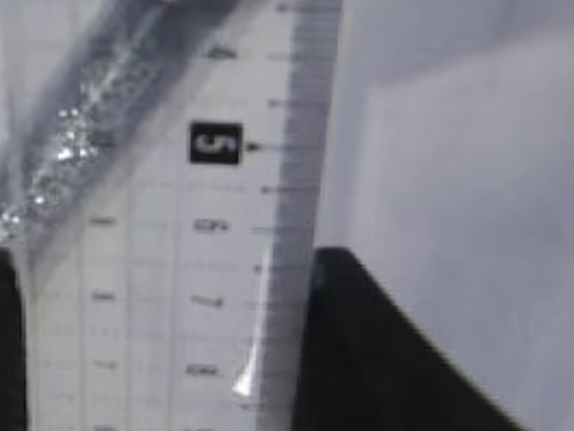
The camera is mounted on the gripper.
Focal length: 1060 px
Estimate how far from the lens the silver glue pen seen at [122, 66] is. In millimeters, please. 105 mm
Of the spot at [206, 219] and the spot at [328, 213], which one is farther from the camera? the spot at [328, 213]
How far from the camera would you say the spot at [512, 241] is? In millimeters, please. 171 mm
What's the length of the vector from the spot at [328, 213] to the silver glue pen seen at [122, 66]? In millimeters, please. 71 mm
